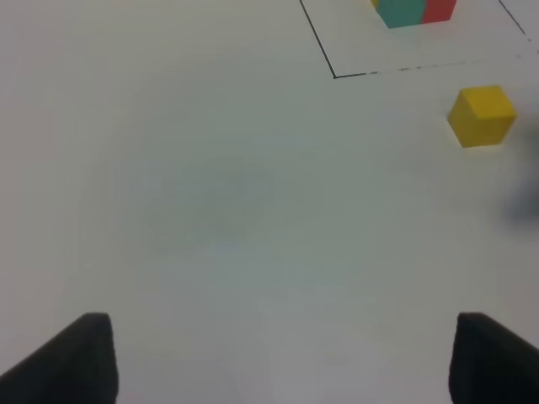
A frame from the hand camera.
Question: The loose yellow cube located at (480, 114) is how far from the camera? A rough figure will do.
Answer: 18 inches

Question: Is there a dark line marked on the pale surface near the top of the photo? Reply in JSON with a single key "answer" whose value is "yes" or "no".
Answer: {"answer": "yes"}

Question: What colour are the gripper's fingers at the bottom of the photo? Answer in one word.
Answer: Black

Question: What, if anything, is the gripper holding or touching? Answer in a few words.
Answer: Nothing

